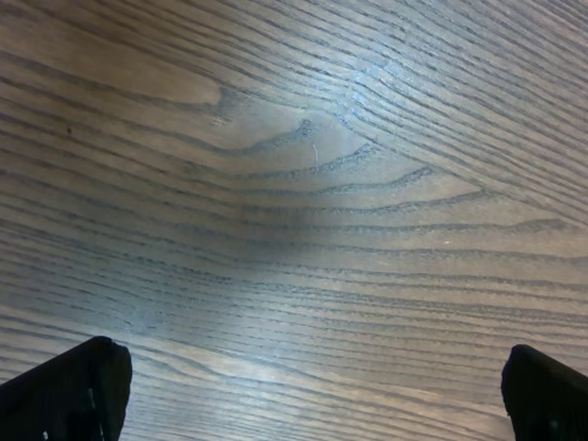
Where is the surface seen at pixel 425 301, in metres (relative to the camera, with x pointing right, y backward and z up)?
(0.070, -0.209, -0.043)

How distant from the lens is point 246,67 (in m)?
0.163

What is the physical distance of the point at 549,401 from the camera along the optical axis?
0.076 metres

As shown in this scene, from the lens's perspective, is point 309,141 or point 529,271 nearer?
point 309,141

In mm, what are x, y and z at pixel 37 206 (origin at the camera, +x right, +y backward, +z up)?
(-107, -170, 6)

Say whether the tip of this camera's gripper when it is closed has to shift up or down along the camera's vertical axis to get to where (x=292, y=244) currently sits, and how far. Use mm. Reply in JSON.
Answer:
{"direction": "up", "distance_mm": 23}

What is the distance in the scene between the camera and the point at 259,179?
0.582 ft

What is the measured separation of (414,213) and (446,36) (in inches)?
3.16

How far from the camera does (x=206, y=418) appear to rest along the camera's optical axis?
21.4 cm

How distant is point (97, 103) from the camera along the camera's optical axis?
0.160 meters

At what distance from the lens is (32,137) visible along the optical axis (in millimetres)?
161

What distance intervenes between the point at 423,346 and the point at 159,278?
0.471 ft

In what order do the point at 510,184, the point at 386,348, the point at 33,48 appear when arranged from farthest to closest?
the point at 386,348
the point at 510,184
the point at 33,48

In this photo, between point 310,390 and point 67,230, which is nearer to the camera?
point 67,230

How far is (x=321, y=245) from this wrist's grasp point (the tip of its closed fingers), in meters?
0.099

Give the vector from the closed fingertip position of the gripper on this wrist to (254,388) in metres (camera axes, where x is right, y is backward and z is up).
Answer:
(-0.025, -0.117, -0.055)

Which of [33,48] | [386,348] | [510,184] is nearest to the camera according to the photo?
[33,48]

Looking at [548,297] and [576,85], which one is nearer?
[576,85]

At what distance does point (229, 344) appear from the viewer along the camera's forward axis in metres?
0.201

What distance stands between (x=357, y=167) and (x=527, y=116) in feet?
0.283

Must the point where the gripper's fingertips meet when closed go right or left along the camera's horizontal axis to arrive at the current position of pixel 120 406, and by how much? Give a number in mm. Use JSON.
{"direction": "left", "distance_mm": 47}

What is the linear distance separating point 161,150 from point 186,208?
2.7 cm

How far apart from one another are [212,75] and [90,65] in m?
0.046

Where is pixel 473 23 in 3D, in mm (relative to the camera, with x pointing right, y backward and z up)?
(78, -168, 85)

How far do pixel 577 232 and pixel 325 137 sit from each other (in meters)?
0.150

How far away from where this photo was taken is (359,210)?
0.188 metres

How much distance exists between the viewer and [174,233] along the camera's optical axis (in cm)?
18.0
